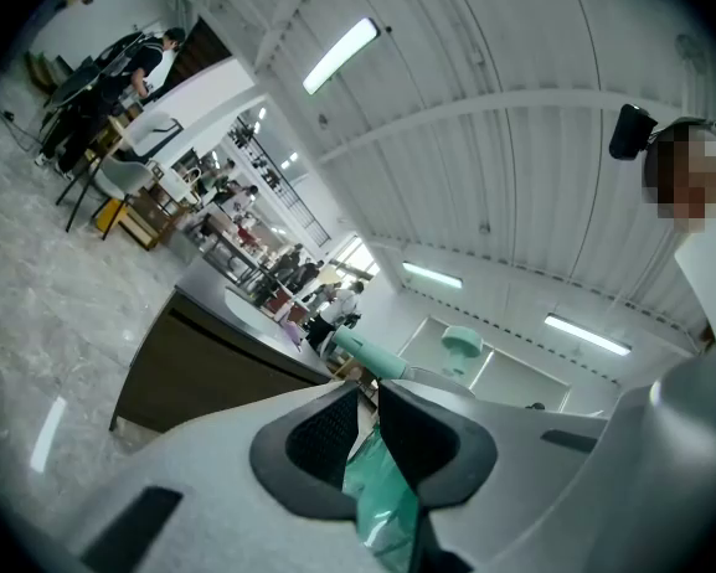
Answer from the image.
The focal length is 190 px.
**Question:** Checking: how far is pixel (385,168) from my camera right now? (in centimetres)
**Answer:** about 234.9 centimetres

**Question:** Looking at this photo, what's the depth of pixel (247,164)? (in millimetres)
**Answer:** about 5913 millimetres

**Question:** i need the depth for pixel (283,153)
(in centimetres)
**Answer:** about 629.9 centimetres

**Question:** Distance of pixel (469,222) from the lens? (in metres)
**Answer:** about 2.103 metres

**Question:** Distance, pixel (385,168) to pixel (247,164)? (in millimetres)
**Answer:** about 6579 millimetres

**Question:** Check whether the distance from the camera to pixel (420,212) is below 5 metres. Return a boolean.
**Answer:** true

